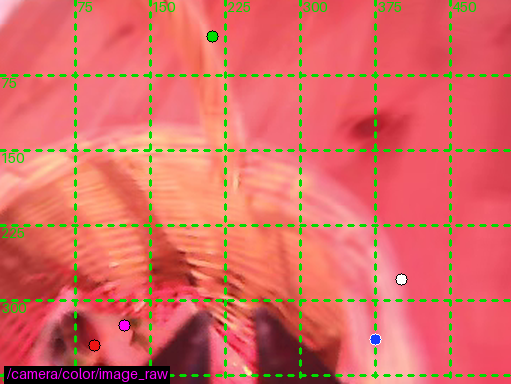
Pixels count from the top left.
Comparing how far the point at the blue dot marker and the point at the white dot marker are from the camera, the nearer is the point at the blue dot marker.
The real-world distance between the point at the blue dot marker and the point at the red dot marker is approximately 5.7 in.
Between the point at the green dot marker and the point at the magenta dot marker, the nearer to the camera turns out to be the point at the magenta dot marker.
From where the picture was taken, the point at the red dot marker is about 12.0 in away.
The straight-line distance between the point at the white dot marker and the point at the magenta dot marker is 6.2 in.
